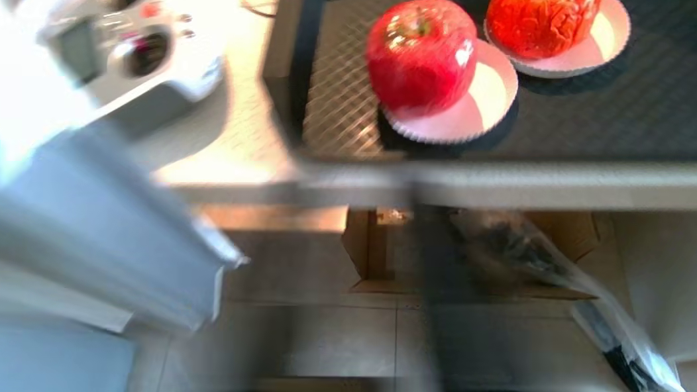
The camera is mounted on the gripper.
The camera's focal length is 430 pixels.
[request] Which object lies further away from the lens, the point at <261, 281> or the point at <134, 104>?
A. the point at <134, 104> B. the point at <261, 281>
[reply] B
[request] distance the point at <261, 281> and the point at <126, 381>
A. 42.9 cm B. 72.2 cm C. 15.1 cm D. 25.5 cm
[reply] A
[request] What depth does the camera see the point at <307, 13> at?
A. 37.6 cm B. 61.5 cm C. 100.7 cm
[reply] A
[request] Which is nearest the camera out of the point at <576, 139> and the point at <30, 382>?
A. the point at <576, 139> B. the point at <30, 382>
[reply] A
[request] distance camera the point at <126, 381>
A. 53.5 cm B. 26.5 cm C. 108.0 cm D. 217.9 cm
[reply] C
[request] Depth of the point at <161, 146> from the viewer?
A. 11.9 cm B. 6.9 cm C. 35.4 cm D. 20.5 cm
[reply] C
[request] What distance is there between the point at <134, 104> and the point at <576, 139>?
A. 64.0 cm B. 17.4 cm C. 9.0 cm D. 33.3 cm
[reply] D
